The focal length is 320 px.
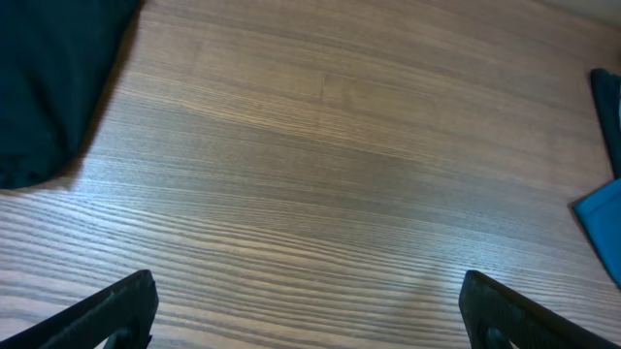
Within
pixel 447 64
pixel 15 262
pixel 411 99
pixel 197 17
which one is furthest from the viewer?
pixel 447 64

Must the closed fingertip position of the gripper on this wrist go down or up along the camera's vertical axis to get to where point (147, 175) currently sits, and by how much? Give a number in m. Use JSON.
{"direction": "up", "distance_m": 0.033}

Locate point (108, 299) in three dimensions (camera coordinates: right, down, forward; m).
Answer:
(-0.048, 0.029, 0.074)

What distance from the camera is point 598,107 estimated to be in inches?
20.90

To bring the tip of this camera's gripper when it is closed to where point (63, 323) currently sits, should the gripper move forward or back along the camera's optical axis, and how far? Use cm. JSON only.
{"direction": "back", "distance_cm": 3.3}

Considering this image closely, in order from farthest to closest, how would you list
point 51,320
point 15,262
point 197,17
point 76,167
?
point 197,17 → point 76,167 → point 15,262 → point 51,320

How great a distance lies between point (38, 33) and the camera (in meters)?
0.33

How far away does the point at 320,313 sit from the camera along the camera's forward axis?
0.33 metres

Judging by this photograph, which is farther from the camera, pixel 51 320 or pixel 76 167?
pixel 76 167

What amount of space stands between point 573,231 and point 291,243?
40.8 centimetres

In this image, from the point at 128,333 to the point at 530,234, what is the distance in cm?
48.8

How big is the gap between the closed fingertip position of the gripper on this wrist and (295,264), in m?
0.25

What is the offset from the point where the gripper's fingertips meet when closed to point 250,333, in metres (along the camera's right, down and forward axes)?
(-0.059, 0.124, 0.215)

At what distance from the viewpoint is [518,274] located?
15.80 inches

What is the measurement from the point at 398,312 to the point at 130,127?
360 mm

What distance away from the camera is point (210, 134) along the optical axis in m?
0.36

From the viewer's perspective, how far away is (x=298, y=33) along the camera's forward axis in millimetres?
432

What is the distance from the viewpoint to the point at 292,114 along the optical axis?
1.288 feet

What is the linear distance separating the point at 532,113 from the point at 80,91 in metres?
0.61

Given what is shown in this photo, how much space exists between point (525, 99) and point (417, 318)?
0.39m

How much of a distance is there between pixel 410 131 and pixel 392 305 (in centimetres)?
22.4

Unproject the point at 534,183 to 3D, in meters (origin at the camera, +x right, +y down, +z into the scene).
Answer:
(0.322, 0.012, 0.452)

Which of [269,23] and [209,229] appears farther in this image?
[269,23]

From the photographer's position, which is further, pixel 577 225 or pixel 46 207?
pixel 577 225

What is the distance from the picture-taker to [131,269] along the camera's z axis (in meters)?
0.30

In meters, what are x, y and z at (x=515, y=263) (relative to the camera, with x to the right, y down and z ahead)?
(0.265, 0.114, 0.406)

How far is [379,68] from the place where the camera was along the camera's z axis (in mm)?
448
